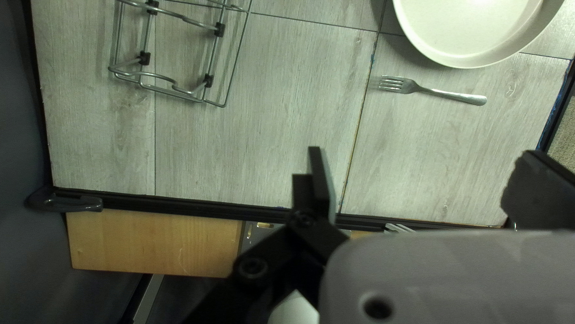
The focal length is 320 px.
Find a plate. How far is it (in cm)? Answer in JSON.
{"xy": [468, 33], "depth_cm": 45.9}
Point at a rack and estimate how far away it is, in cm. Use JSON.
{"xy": [128, 76], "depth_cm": 45.6}
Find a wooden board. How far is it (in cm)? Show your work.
Pixel: (122, 241)
Opposite edges: (69, 237), (238, 248)
Size in pixels = sqrt((238 - 69)^2 + (248 - 237)^2) = 169 px
True size ≈ 28.5 cm
Depth = focal length * true size / size in pixels = 320 * 28.5 / 169 = 54.0 cm
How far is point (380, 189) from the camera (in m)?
0.547
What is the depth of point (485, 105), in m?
0.505
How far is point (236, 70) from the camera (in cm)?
46.6
